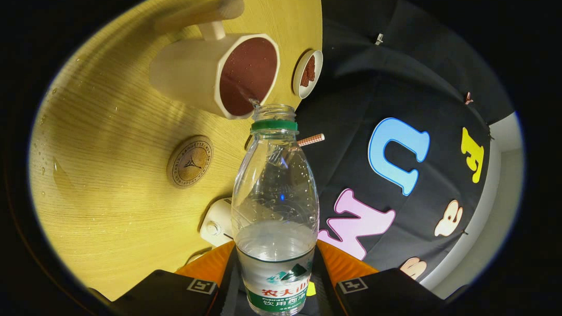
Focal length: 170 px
Comparing the round cork coaster at pixel (190, 161) and the small cream dish at pixel (308, 73), the smaller distance from the camera belongs to the round cork coaster.
By my estimate, the spot at (348, 179) is 604 mm from the camera.
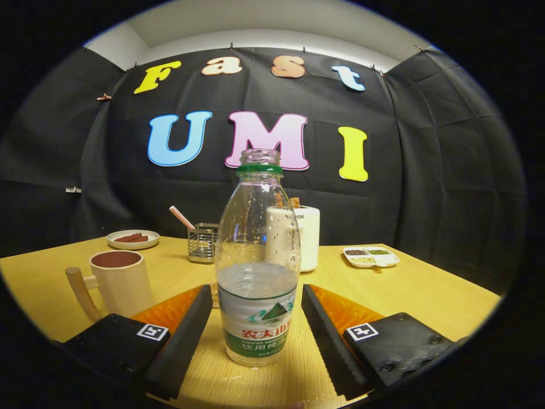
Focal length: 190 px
Comparing the spot at (245, 273) and the white container at pixel (309, 235), the smaller distance from the camera belongs to the spot at (245, 273).
By my estimate, the white plate at pixel (133, 238) is 484 mm from the camera.
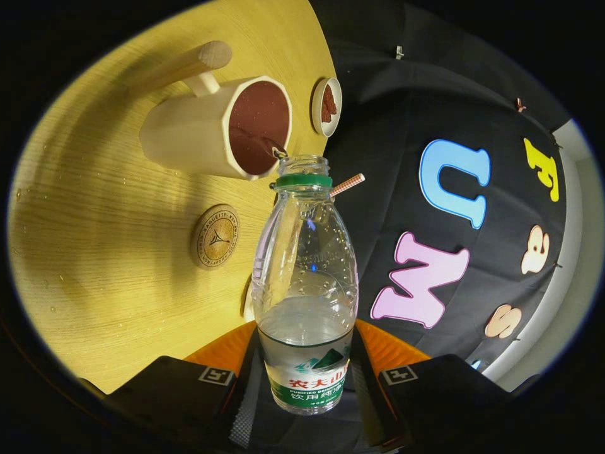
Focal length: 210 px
Comparing the round cork coaster at pixel (215, 236) and the small white dish at pixel (327, 107), the smaller distance from the camera belongs to the round cork coaster.
By my estimate, the cream faceted cup at pixel (196, 135) is 94 mm from the camera.
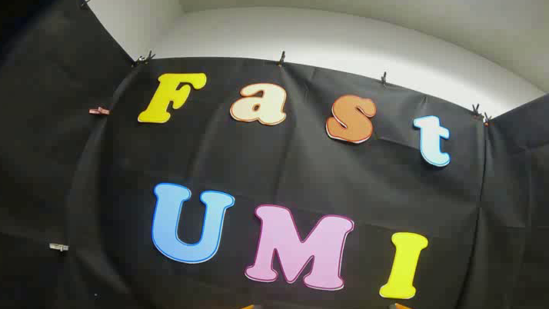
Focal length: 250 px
Comparing the spot at (280, 84) and the spot at (274, 54), the smaller distance from the camera belongs to the spot at (280, 84).
By my estimate, the spot at (252, 129) is 986 mm from the camera.
